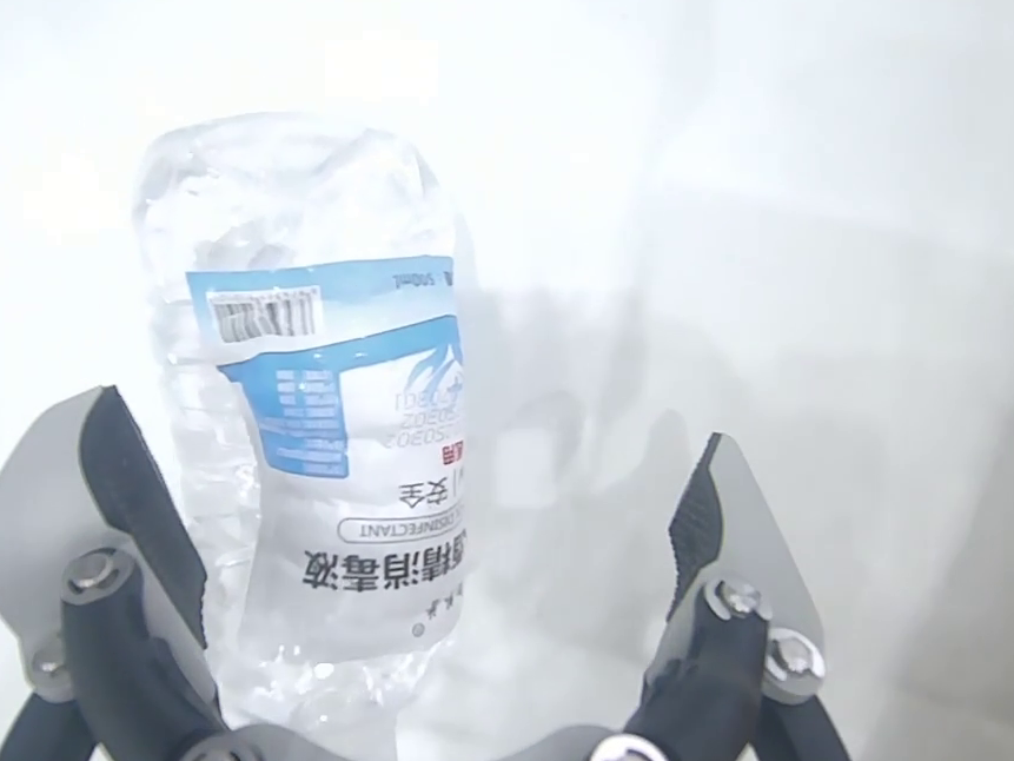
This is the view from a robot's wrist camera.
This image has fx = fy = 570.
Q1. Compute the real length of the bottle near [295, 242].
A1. Probably 139 mm.

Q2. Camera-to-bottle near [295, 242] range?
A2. It's 108 mm away.

